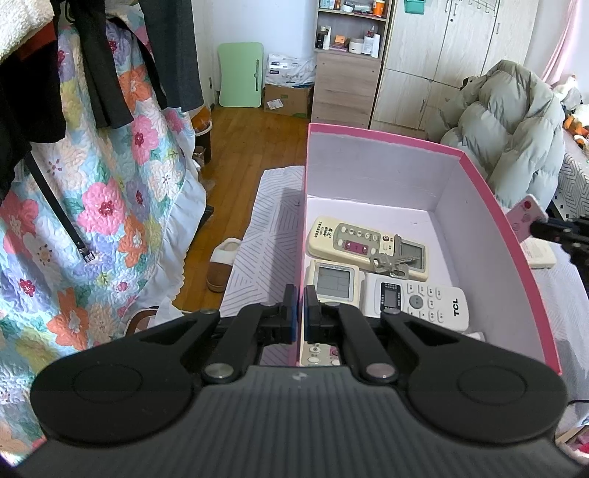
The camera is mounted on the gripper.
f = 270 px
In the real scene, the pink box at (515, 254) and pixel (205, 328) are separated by 26.1 cm, point to point.
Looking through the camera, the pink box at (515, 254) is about 19.7 cm away.
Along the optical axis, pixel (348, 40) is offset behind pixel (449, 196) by 132.3 cm.
